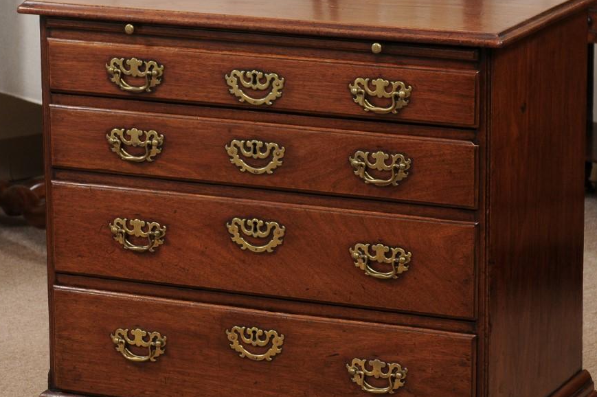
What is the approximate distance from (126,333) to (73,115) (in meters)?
0.32

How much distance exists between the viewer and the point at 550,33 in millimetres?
3584

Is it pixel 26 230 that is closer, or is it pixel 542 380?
pixel 542 380

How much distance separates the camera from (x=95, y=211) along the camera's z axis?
3691 mm

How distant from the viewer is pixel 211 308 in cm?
364

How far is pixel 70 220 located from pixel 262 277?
12.5 inches

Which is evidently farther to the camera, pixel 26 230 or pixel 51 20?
pixel 26 230

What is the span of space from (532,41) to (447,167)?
234 mm

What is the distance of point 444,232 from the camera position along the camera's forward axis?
3.40 m

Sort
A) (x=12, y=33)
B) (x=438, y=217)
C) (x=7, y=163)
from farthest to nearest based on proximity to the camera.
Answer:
(x=7, y=163) → (x=12, y=33) → (x=438, y=217)

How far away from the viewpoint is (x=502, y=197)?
11.2 feet

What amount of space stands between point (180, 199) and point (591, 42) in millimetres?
2237

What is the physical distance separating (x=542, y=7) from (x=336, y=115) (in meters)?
0.34

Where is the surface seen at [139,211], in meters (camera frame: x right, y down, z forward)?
(-0.22, 0.02, 3.65)

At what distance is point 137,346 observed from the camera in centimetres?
372

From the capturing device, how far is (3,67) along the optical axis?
5790mm

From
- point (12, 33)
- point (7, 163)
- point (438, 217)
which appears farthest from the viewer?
point (7, 163)

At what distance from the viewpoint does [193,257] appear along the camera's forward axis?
3.63 metres

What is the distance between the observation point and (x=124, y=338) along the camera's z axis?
3.73 m

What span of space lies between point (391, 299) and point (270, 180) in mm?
230

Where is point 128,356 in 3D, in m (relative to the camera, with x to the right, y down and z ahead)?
(-0.24, 0.23, 3.74)

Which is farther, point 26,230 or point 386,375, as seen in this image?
point 26,230

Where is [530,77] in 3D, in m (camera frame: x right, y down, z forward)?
(0.31, -0.16, 3.49)
